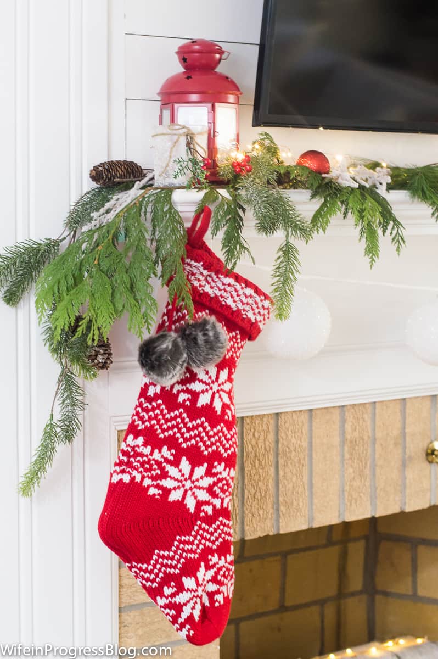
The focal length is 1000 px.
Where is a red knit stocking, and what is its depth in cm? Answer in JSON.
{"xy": [184, 462], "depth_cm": 135.4}
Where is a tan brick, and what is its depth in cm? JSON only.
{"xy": [258, 474], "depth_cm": 160.7}
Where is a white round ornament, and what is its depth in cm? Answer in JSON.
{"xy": [299, 328], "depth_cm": 143.0}
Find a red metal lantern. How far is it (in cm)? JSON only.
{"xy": [203, 95], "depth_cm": 138.9}
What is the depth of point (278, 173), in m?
1.416
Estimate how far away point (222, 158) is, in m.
1.407
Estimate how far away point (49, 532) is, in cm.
148.6
